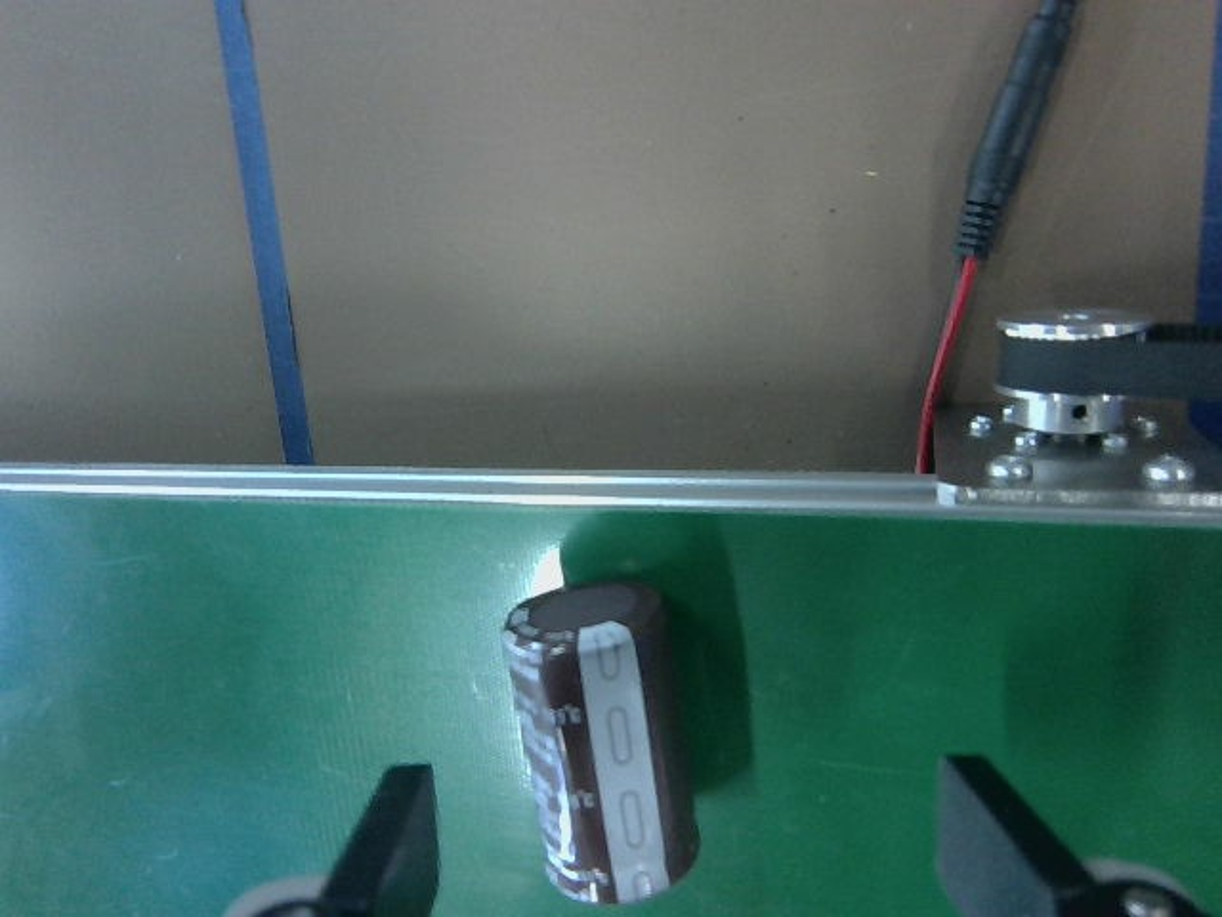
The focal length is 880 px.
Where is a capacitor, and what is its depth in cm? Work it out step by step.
Location: (587, 658)
Endpoints: (525, 756), (678, 732)
Size in pixels = sqrt((678 - 525)^2 + (756 - 732)^2) = 155 px
True size: about 2.9 cm
Depth = focal length * true size / size in pixels = 880 * 2.9 / 155 = 16.5 cm
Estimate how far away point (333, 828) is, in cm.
21.4
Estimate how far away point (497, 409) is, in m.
0.248
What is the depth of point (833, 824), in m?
0.175
